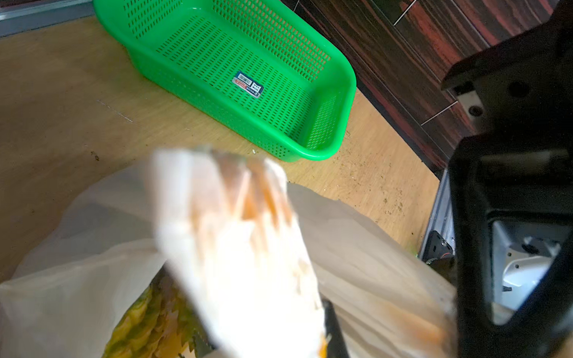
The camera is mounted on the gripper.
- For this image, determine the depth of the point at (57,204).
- The z-distance from the camera to the point at (57,204) is 32.6 cm.
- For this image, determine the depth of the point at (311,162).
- The z-distance from the camera to the point at (311,162) is 50.5 cm.
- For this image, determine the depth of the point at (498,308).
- The z-distance from the camera to the point at (498,308) is 8.5 cm.
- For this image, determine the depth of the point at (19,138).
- The z-distance from the camera to the point at (19,138) is 33.2 cm.
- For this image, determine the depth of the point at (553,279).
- The z-distance from the camera to the point at (553,279) is 7.1 cm.
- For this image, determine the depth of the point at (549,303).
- The z-distance from the camera to the point at (549,303) is 6.9 cm.
